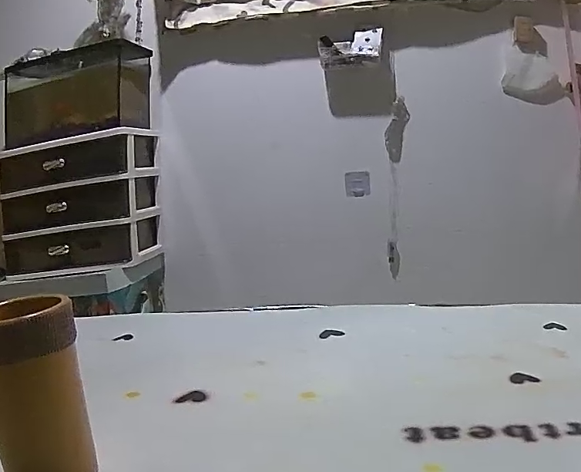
> I'd like to know which is nearer the camera: the spot at (260, 89) or the spot at (418, 327).
The spot at (418, 327).
> At what distance from the camera does the spot at (270, 164) appear in feet? Round it. Write numbers in words.
Four feet.
> Give me the depth of the spot at (430, 77). I need it in feet. Round it. Write numbers in words.
Four feet.
> How far off is the spot at (321, 263) from whoever took this picture in feet? Round it. Write numbers in words.
Four feet.
> Give the depth of the spot at (283, 334) relative to the camera. I need it in feet. Round it. Write numbers in words.
Two feet.
> Could you tell me how far apart the spot at (296, 451) and the spot at (260, 89) really are in feet? Round it. Write numbers in words.
Three feet.
